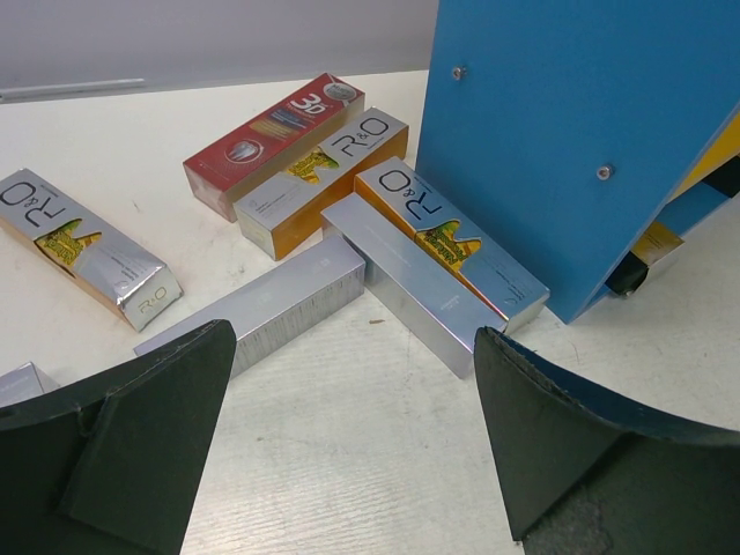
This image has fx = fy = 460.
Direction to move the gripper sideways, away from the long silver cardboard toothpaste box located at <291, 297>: right.
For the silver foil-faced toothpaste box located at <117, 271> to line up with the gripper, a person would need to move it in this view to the right.
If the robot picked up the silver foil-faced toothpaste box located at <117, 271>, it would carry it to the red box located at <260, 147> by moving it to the right in the frame.
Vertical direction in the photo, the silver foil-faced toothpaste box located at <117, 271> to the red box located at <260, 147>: up.
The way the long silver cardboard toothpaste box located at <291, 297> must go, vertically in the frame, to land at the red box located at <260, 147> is up.
